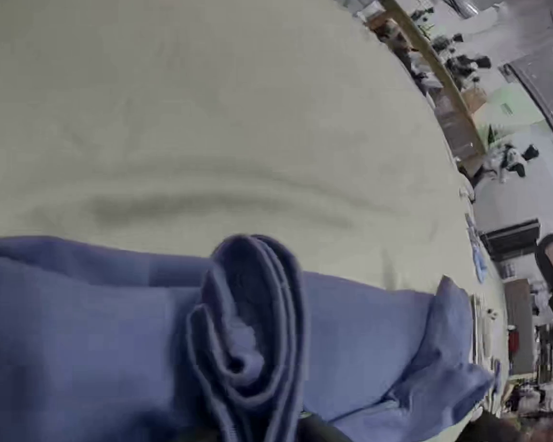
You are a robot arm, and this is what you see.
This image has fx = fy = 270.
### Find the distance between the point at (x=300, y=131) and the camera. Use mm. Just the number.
195

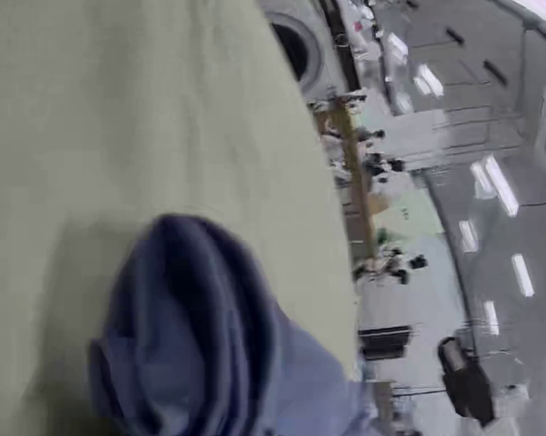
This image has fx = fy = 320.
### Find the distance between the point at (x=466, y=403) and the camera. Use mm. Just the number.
289

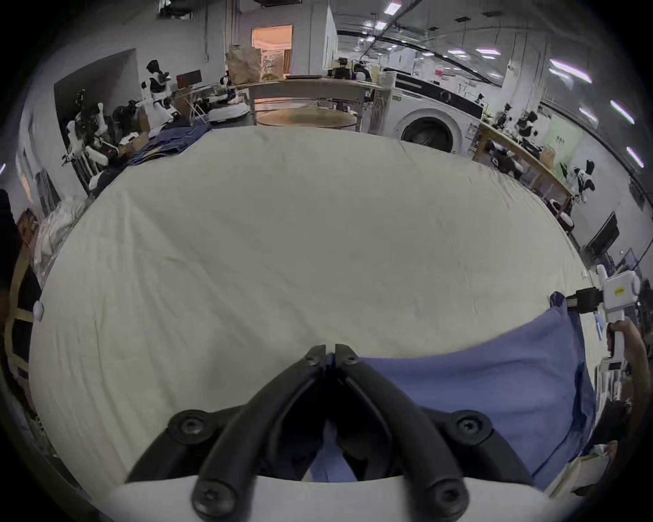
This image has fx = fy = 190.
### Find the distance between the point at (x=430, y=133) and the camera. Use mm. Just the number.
891

